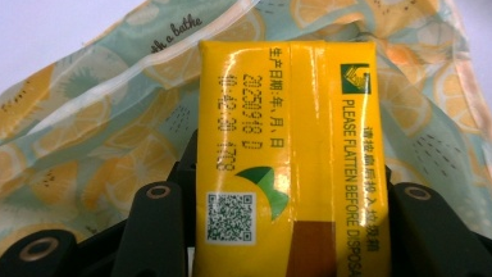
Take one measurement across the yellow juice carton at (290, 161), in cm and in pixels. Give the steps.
Actual size ≈ 4.7 cm
Edges: (197, 161), (383, 161)
Size in the image = 383 - 197 = 186 px
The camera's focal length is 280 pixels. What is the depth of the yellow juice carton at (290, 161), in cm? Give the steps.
Depth = focal length × actual size / size in the image = 280 × 4.7 / 186 = 7.1 cm
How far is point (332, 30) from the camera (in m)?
0.120
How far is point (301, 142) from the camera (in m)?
0.070
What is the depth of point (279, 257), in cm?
6.6
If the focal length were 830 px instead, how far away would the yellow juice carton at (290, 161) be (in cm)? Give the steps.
Depth = focal length × actual size / size in the image = 830 × 4.7 / 186 = 21.0 cm
